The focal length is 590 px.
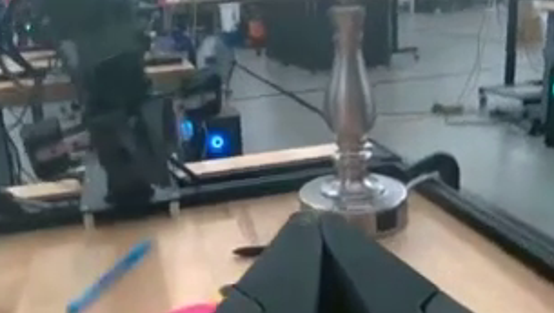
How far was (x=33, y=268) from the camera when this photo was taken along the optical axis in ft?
2.052

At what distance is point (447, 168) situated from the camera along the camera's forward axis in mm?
796

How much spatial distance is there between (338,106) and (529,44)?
4.702 meters

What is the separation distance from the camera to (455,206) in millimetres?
697

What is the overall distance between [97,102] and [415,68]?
17.499ft

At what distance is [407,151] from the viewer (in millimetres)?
3986

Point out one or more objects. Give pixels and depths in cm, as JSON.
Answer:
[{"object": "white-shaded lamp", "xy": [349, 0], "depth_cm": 63.0}]

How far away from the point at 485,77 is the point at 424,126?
107.6 cm

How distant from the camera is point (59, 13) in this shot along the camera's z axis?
0.520 m

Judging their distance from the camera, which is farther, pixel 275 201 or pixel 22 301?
pixel 275 201

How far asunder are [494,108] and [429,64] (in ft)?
3.462

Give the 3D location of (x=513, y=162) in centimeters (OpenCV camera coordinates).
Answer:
(144.0, 3.7, 363.6)

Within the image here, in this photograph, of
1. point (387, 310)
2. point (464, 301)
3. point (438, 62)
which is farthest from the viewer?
point (438, 62)

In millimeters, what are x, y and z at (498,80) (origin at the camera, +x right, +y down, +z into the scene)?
(1893, -648, 5075)

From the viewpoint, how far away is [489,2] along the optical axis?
5.302 metres

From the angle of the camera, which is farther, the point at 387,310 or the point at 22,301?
the point at 22,301

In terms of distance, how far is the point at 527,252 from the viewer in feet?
1.888

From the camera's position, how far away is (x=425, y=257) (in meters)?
0.602
